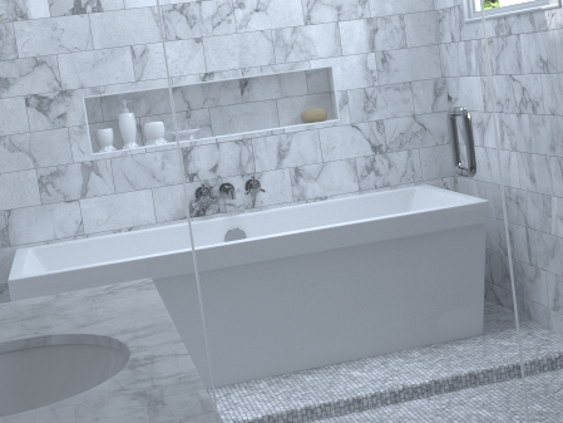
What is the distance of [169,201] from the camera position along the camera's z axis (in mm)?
6671

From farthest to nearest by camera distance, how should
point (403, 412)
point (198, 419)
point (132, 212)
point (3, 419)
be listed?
point (132, 212) > point (403, 412) > point (3, 419) > point (198, 419)

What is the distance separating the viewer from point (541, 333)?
6101 mm

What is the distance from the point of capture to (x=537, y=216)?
6201mm

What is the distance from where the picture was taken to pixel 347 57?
701cm

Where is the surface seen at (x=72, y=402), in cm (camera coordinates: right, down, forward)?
(-31, 28, 170)

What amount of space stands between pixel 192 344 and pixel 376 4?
266cm

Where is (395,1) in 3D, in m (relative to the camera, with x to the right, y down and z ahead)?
(0.74, -1.37, 7.19)

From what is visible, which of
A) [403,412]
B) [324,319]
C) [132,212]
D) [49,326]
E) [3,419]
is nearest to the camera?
[3,419]

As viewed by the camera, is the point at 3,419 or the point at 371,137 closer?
the point at 3,419

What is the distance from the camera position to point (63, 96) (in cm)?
689

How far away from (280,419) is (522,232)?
1.90 m

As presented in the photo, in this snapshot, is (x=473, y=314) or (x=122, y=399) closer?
(x=122, y=399)

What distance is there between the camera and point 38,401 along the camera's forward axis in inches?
83.4

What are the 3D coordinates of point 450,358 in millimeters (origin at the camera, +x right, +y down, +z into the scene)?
(884, 767, 5781)

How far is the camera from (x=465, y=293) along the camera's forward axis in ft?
19.9

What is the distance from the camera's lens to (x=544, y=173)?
20.2 ft

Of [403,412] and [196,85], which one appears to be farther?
[196,85]

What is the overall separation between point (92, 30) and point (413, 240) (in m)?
2.48

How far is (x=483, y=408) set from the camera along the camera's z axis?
537 centimetres

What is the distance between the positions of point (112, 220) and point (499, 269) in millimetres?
2310

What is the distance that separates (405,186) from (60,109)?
215 cm

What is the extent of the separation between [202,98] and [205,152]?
1.30 feet
